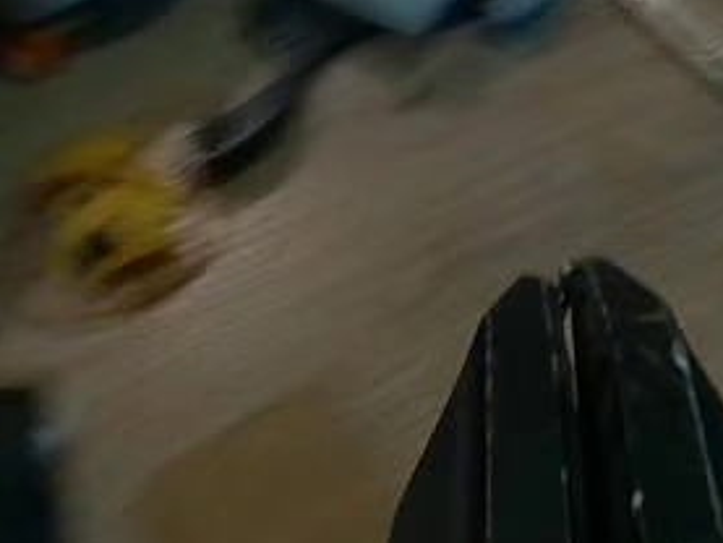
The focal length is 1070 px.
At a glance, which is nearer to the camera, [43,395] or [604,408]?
[604,408]

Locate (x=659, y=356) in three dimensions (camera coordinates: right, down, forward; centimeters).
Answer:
(2.5, 0.7, 8.8)

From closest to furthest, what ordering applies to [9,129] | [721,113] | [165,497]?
[165,497] → [721,113] → [9,129]

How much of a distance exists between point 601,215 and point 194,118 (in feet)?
0.348

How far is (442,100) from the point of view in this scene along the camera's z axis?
261 millimetres

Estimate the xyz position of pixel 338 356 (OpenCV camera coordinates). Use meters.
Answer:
(-0.004, 0.017, 0.230)

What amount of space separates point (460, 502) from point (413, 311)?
5.99 inches

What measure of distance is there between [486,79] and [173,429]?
0.110m

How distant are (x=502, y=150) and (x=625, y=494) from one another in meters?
0.179

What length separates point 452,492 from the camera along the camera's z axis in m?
0.081

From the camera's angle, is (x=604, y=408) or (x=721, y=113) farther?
(x=721, y=113)

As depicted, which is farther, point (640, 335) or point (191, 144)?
point (191, 144)

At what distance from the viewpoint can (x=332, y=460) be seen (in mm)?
209

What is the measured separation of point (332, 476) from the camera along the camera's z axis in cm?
20.7

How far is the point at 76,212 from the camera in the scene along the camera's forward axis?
0.258 meters

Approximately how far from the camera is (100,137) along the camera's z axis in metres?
0.275

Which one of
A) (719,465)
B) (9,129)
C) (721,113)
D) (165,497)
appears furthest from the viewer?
(9,129)

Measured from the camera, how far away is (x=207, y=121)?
10.63 inches

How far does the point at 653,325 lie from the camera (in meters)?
0.093

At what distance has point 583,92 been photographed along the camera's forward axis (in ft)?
0.839

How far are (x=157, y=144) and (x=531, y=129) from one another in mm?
92

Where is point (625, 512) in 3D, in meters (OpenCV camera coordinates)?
(0.018, 0.017, 0.075)

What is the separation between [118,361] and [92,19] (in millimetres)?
111
